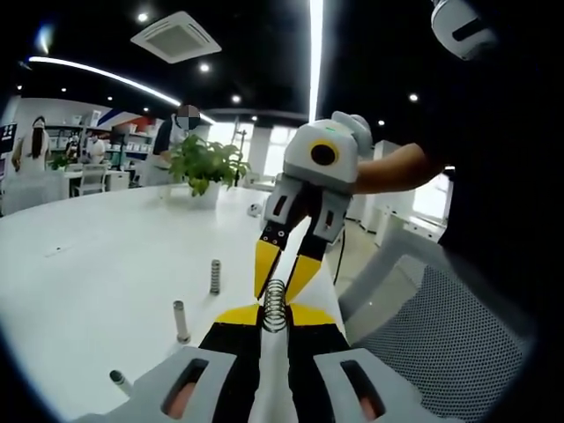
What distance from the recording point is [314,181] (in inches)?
7.57

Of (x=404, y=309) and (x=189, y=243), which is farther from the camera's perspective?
(x=189, y=243)

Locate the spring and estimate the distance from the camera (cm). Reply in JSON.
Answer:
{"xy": [275, 302], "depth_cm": 12.0}

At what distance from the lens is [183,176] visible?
2.443 feet

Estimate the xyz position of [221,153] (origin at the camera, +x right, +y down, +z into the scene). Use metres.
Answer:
(-0.245, -0.286, 0.755)

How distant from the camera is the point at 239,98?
3810mm

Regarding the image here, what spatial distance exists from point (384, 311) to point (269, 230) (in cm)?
22.8

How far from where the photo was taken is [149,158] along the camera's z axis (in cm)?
122.0

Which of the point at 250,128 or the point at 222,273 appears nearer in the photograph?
the point at 222,273

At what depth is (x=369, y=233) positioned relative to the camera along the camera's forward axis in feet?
14.398

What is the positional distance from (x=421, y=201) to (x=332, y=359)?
4865 mm

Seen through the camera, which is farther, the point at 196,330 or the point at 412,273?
the point at 412,273

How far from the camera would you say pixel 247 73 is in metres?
2.747

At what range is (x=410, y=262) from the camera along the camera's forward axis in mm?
226

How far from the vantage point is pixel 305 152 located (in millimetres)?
166

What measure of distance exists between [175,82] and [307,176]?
15.349 ft

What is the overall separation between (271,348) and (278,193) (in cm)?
17.8

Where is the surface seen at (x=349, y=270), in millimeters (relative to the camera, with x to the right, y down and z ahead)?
(921, 664, 2221)
